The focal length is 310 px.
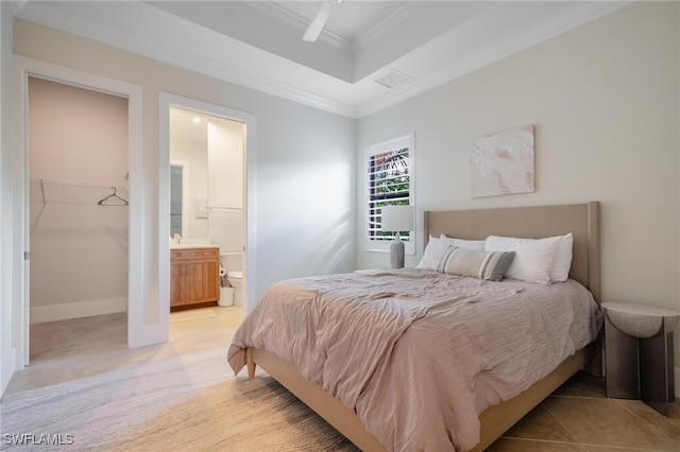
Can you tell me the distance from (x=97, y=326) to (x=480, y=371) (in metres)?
4.20

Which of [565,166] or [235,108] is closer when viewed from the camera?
[565,166]

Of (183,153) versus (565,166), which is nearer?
(565,166)

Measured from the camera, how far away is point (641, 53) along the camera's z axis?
227cm

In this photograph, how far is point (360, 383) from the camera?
1.40 meters

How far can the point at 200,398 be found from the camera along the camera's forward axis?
6.94ft

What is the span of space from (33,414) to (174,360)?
36.4 inches

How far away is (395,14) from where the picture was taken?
3.09 m

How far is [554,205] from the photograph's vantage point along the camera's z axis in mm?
2686

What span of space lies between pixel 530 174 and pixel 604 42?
1.09 metres

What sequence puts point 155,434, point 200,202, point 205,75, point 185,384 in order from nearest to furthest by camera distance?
point 155,434, point 185,384, point 205,75, point 200,202

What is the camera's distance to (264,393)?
7.18 ft

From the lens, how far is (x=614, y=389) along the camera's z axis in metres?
2.10

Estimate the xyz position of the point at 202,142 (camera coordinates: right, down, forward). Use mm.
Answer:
(-2517, -1526, 5730)

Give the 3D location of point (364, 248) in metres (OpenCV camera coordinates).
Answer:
(0.36, 0.33, 4.51)

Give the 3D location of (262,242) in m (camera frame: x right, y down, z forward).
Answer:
(-0.92, 0.20, 3.75)

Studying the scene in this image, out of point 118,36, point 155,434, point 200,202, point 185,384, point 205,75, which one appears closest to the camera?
point 155,434

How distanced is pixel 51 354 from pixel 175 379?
1433 mm

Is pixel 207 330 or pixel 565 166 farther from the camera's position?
pixel 207 330

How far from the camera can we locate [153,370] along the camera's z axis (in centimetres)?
253

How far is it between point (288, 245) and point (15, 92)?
9.10 ft

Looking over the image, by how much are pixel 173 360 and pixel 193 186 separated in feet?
11.8

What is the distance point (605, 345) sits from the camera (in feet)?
7.33
